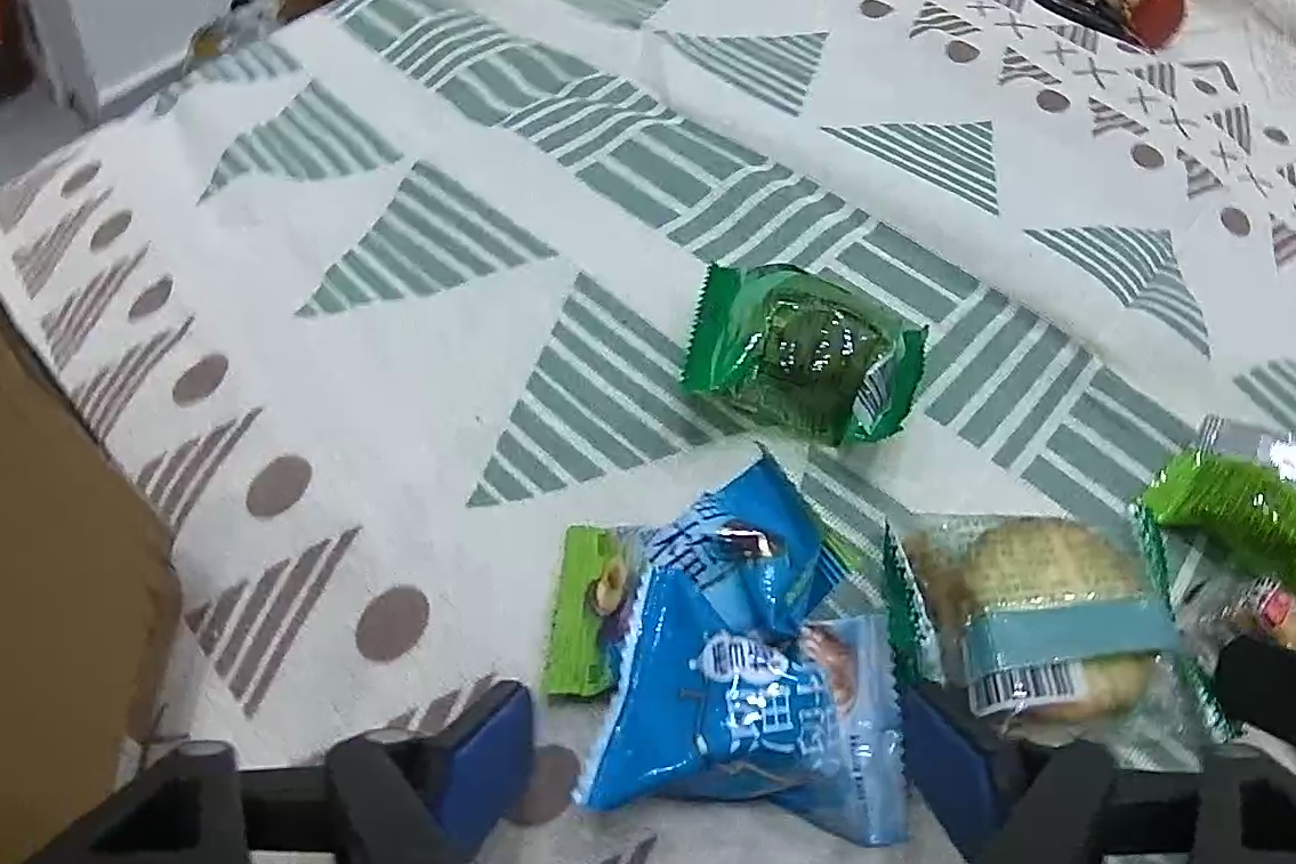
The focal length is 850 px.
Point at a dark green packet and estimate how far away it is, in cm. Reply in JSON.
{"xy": [803, 350], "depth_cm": 19.4}
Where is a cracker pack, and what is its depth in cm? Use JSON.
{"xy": [1045, 626], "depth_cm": 16.1}
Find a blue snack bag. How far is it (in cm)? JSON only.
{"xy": [748, 687], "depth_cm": 14.6}
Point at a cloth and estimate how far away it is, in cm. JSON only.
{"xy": [614, 215], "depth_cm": 25.2}
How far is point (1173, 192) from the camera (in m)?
0.29
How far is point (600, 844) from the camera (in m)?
0.15
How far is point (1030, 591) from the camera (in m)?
0.17
